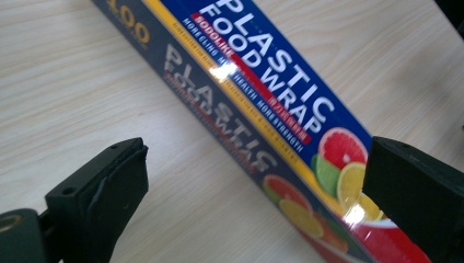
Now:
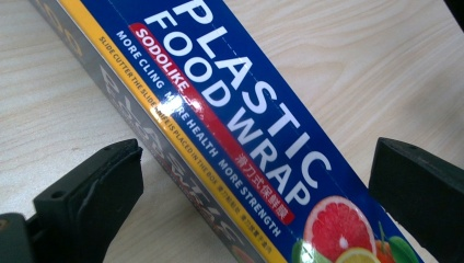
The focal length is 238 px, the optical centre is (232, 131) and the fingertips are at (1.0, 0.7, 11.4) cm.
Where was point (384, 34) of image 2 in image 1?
[372, 19]
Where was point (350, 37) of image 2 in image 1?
[342, 23]
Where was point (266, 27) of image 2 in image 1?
[273, 17]
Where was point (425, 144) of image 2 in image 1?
[412, 108]
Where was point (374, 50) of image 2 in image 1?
[364, 33]
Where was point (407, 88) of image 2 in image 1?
[395, 62]
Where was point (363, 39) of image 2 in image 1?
[353, 24]
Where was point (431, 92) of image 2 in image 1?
[416, 65]
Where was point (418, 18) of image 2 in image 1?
[401, 3]
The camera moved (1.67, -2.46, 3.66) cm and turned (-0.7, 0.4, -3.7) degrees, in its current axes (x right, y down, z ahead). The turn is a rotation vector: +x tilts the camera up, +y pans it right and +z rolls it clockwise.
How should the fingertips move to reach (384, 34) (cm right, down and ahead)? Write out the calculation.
Same point in image 1: (372, 19)
Lens distortion: small
Without the rotation = (372, 19) rotated by (0.7, -0.4, 3.7) degrees = (378, 25)
Disparity in y = 25 - 34 = -9 px, too small to triangulate
Estimated depth ~ 20.7 cm
Right of the camera ~ 13.4 cm
Down from the camera ~ -8.5 cm
From the fingertips = (right, down, depth) - fingertips = (13.4, -8.5, 20.7) - (1.0, 0.7, 11.4) = (12.4, -9.2, 9.3) cm
Would the fingertips close on that exact spot? no
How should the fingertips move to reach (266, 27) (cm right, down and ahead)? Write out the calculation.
Same point in image 1: (273, 17)
Lens distortion: small
Without the rotation = (273, 17) rotated by (0.7, -0.4, 3.7) degrees = (279, 16)
Disparity in x = 279 - 266 = 13 px
Pixels from centre = 279 - 232 = 47 px
Depth = (focal length * move right - pixels from centre * move ahead) / disparity = (238 * 1.67 - 47 * 3.66) / 13 = (397.46 - 172.02) / 13 = 225.44 / 13 = 17.3 cm
Right of the camera = (x - centre x) * depth / focal length = (266 - 232) * 17.3 / 238 = 2.5 cm
Down from the camera = (y - centre y) * depth / focal length = (27 - 131) * 17.3 / 238 = -7.6 cm
From the fingertips = (right, down, depth) - fingertips = (2.5, -7.6, 17.3) - (1.0, 0.7, 11.4) = (1.5, -8.3, 5.9) cm
Would the fingertips close on that exact spot? no
